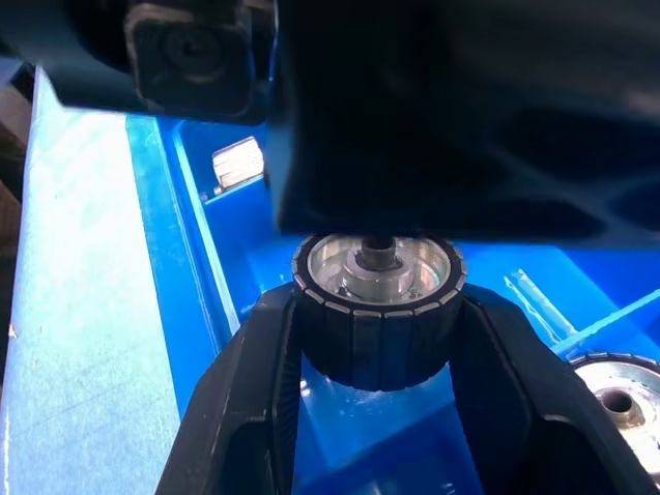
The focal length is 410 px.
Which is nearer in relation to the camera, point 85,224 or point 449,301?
point 449,301

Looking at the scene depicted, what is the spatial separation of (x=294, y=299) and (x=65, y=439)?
0.13 meters

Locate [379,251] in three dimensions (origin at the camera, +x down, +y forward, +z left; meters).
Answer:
(0.001, 0.083, -0.010)

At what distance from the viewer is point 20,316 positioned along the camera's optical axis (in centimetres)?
20.0

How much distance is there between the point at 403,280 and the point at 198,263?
0.07 metres

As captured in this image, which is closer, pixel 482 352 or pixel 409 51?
pixel 409 51

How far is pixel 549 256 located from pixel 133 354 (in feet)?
0.56

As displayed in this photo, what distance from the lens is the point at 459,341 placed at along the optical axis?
0.277 ft

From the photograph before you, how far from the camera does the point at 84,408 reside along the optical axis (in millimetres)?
159

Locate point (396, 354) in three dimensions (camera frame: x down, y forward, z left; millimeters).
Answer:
(21, 78, -13)

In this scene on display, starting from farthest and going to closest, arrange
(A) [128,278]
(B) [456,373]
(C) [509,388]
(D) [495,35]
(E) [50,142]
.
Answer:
(E) [50,142] → (A) [128,278] → (B) [456,373] → (C) [509,388] → (D) [495,35]

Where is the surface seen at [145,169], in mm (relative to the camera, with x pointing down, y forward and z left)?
(-30, 154, 70)

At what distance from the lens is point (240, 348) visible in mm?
70

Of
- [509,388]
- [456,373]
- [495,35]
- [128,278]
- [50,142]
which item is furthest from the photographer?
[50,142]

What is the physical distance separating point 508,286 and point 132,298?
0.16 meters

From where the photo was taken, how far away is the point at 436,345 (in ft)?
0.26

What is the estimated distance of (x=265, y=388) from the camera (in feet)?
0.20

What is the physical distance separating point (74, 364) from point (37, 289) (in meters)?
0.06

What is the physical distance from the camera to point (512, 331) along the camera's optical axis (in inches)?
2.84

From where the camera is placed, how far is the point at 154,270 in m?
0.12

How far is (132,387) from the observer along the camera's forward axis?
0.521 feet
